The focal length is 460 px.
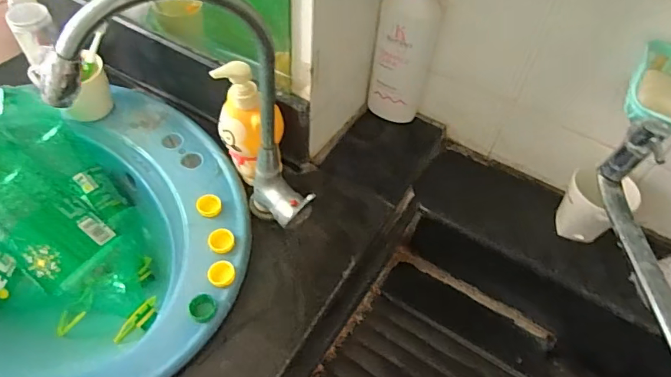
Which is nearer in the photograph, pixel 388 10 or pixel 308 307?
pixel 308 307

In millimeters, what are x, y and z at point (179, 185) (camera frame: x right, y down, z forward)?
(-219, -4, 644)

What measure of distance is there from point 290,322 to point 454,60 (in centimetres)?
44.3

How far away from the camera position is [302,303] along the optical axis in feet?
1.836

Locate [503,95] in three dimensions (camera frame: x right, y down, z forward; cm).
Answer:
(25.3, -14.0, 68.9)

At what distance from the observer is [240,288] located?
1.838 ft

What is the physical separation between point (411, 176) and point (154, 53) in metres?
0.491

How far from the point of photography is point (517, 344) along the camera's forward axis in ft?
2.485

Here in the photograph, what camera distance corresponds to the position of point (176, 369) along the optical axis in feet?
1.624

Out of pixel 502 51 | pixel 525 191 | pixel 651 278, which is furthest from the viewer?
pixel 525 191

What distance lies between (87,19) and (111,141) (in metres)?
0.382

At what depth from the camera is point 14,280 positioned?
574 millimetres

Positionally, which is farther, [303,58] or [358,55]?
[358,55]

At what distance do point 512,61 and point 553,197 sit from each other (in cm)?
22.8

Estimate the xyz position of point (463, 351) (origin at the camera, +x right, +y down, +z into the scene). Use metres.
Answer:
(0.194, 0.247, 0.693)

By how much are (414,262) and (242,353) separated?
0.385 metres

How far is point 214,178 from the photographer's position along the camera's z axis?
65.0 centimetres

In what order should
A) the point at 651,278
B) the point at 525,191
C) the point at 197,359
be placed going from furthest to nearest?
the point at 525,191, the point at 197,359, the point at 651,278

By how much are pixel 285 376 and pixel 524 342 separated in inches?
17.49

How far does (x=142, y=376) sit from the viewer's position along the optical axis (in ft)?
1.579

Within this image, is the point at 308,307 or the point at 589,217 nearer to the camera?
the point at 308,307

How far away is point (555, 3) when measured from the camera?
56.9 centimetres

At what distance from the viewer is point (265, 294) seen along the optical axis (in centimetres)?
56.4
